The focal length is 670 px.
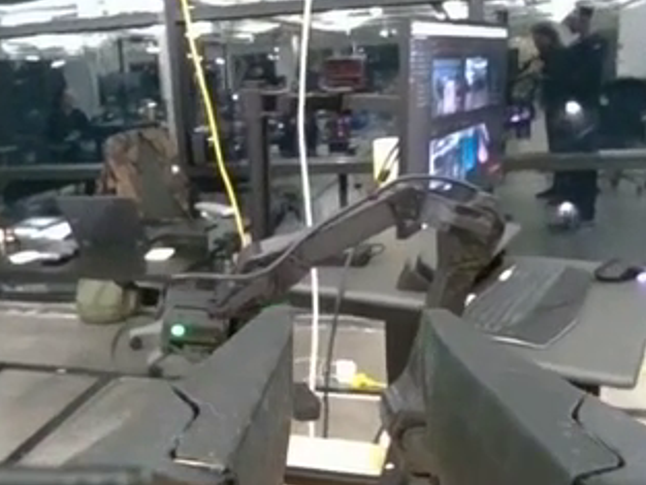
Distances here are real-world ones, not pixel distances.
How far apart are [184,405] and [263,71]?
3553 millimetres

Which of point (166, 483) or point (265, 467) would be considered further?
point (265, 467)

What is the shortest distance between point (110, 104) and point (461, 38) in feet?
9.252

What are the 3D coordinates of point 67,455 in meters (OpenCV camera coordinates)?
(-0.975, 0.807, 2.516)

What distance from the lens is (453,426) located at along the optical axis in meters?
0.091

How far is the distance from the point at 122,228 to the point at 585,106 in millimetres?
2328

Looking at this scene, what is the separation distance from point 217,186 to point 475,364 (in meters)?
3.541

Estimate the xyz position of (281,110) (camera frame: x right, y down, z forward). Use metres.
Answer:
(-0.087, -0.276, 1.384)

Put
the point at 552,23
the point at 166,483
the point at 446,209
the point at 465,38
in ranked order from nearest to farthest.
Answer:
the point at 166,483
the point at 446,209
the point at 465,38
the point at 552,23

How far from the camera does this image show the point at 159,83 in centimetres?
357.0

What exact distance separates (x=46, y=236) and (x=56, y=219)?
22.8cm

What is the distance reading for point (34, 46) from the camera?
11.902 feet

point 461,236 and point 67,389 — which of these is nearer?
point 461,236

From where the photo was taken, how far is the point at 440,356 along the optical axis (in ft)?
0.309

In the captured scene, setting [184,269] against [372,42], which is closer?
[184,269]

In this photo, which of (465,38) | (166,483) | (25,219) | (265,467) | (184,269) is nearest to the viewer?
(166,483)

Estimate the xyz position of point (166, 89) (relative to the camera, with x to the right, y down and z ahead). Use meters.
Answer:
(-0.842, -0.818, 3.515)

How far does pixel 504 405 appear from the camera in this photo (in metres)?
0.074

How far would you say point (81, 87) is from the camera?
3.646 m

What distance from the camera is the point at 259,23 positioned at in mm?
3431

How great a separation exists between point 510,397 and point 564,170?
3596mm

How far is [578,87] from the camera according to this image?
10.936ft

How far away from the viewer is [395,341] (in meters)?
1.261
